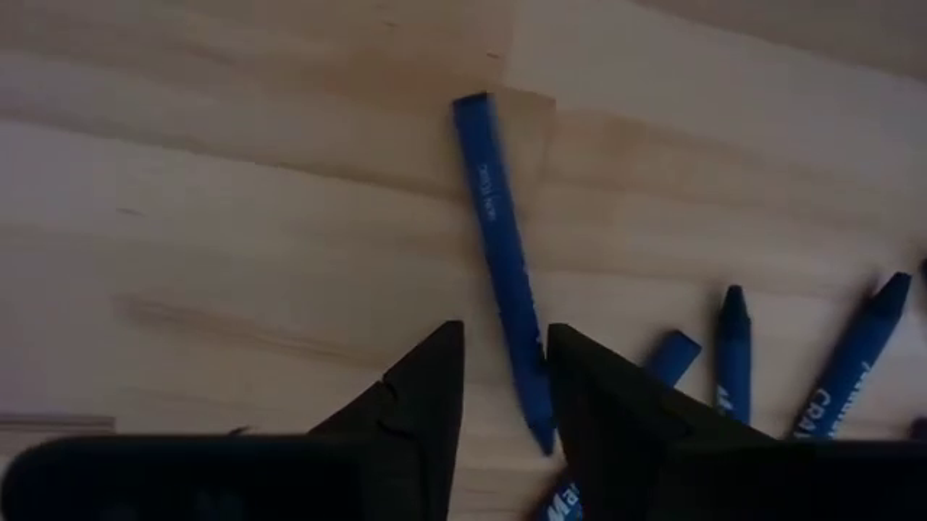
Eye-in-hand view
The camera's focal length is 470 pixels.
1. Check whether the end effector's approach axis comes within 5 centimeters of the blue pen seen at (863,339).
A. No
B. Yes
A
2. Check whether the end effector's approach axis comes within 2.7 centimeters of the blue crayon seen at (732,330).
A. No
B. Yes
A
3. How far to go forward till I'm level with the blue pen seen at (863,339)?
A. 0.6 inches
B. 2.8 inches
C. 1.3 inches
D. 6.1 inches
A
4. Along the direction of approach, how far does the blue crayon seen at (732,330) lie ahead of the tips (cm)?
0.8 centimeters.
